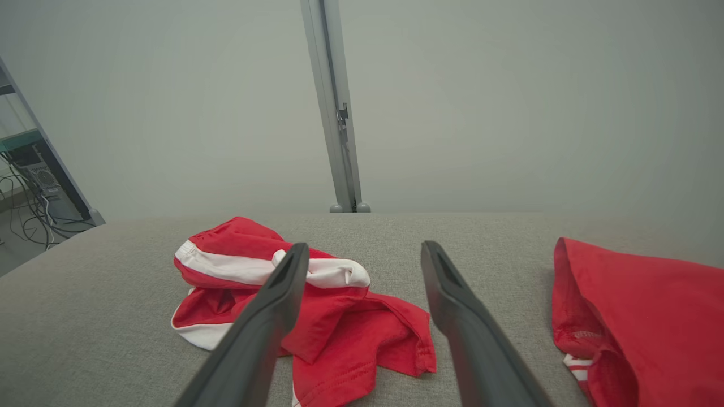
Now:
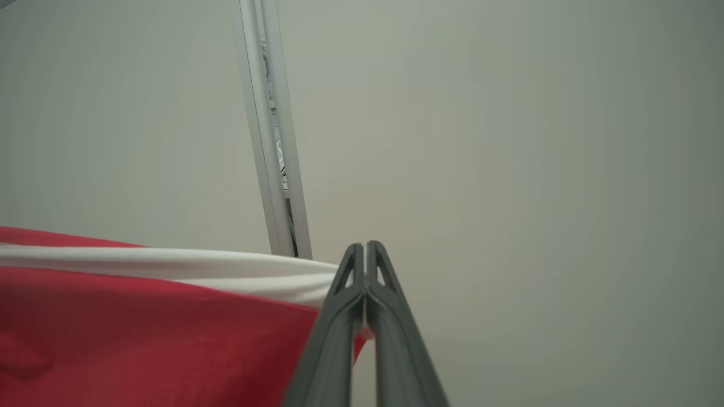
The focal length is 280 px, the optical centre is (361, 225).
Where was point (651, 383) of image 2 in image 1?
[564, 128]
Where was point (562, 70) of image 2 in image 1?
out of view
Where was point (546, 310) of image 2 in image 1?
[499, 72]
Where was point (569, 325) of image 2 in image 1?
[514, 84]
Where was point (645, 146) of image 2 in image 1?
out of view
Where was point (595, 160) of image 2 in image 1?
out of view
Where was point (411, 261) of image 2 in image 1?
[400, 37]
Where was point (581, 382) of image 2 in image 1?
[516, 131]
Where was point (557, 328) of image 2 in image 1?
[505, 88]
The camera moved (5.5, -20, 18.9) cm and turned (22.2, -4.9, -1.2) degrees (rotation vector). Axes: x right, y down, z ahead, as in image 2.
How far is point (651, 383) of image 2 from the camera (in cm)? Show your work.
Match in image 1: (564, 128)
Lens distortion: too large to triangulate
Estimated depth: about 37.8 cm
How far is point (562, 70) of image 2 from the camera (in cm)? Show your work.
Match in image 1: out of view, so can't triangulate
Estimated depth: about 35.3 cm
